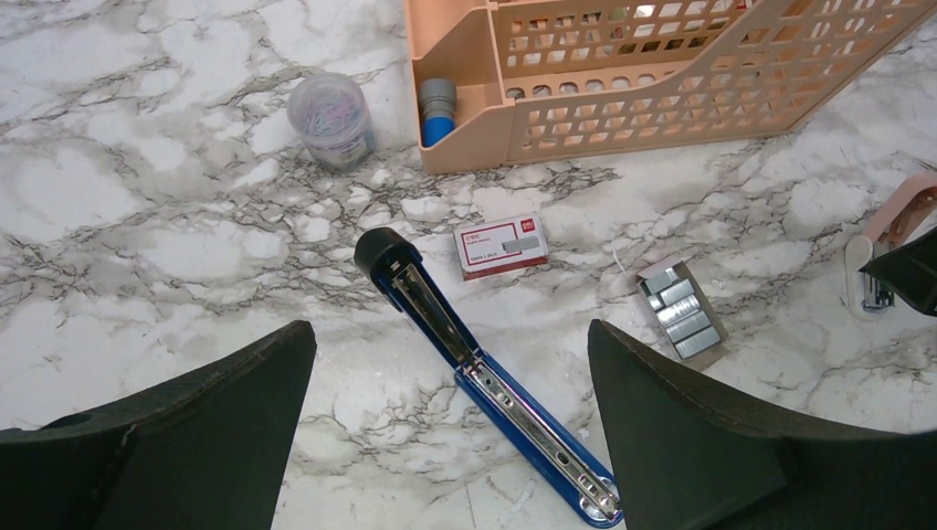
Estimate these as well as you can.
The span of the small red-and-white cardboard box along its longest direction is 6.7 cm.
In reality, the small red-and-white cardboard box is 3.9 cm wide.
The camera sees the peach perforated plastic organiser at a depth of 42.0 cm.
A straight line from the peach perforated plastic organiser at pixel (587, 77) to the small red-and-white cardboard box at pixel (502, 245) would be 17.7 cm long.
From the lens, the small red-and-white cardboard box is about 37.0 cm away.
